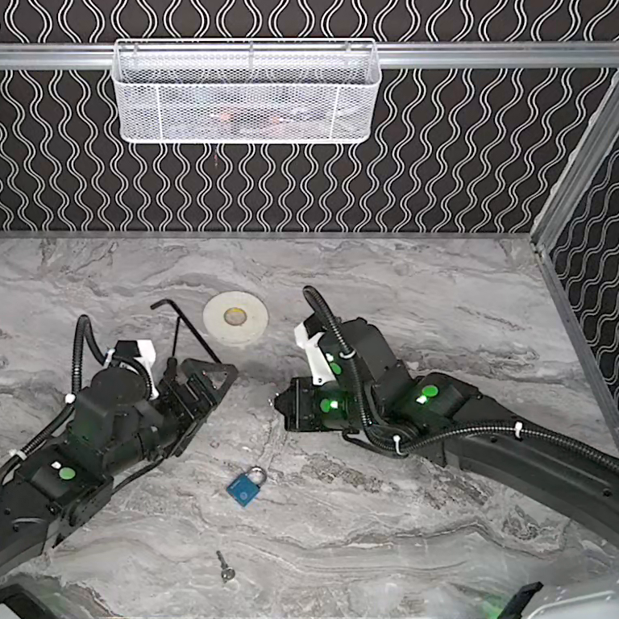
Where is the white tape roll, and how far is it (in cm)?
(236, 319), 109.1 cm
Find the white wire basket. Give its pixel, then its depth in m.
(276, 93), 0.617 m
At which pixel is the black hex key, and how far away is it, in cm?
(167, 301), 111.6 cm
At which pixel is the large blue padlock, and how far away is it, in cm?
(247, 486), 88.3 cm
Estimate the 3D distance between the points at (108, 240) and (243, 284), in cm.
29.1
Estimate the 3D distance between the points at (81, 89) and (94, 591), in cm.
78.2
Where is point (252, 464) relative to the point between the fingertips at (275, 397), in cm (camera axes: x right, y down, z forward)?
-2.6, 11.8, 9.7
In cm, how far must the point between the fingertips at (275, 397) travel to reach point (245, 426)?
16.0
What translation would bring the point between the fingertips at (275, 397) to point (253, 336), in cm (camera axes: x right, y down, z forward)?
-1.9, -6.9, 23.4
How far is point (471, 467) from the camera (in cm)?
54.9
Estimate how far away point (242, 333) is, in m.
1.068
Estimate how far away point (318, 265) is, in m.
1.182
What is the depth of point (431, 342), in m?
1.062
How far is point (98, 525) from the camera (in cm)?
86.3
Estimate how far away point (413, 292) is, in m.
1.140
